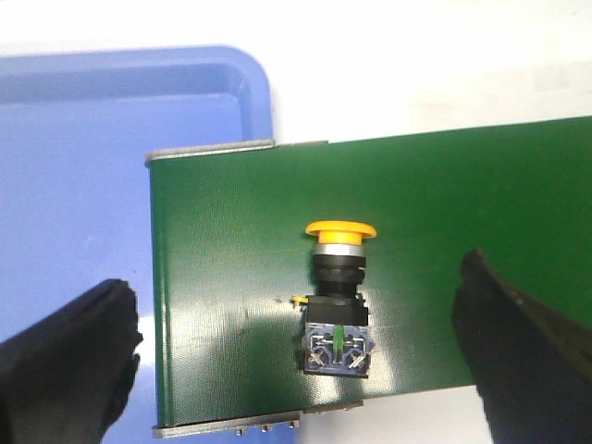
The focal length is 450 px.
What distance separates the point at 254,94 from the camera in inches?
12.35

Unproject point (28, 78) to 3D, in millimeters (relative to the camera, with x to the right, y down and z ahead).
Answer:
(-187, -86, 318)

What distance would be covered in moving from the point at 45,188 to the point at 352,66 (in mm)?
247

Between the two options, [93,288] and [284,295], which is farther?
[284,295]

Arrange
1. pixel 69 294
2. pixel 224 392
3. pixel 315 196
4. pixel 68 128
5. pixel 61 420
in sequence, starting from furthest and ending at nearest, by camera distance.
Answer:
pixel 68 128
pixel 69 294
pixel 315 196
pixel 224 392
pixel 61 420

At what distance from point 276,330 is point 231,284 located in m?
0.035

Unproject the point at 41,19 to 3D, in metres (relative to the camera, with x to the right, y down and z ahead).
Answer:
(-0.199, -0.141, 0.356)

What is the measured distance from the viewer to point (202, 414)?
0.235 metres

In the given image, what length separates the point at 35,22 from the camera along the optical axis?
35.5 centimetres

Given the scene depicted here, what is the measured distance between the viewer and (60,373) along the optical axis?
0.073m

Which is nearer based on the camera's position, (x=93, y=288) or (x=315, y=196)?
(x=93, y=288)

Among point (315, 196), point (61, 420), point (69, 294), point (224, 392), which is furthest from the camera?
point (69, 294)

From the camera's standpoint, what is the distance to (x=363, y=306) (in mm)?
231

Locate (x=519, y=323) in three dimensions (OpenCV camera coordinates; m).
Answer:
(0.039, 0.021, 0.080)

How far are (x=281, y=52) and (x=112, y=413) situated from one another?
12.41 inches

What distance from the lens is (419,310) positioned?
0.822 feet

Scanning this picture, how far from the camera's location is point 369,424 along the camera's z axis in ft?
0.997

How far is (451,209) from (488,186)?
0.027m

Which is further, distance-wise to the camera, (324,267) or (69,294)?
(69,294)

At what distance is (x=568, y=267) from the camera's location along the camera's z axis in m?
0.259

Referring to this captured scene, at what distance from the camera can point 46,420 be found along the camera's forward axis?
0.070 meters

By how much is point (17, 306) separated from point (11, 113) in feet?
0.463

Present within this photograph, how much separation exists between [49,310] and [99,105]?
0.490 feet
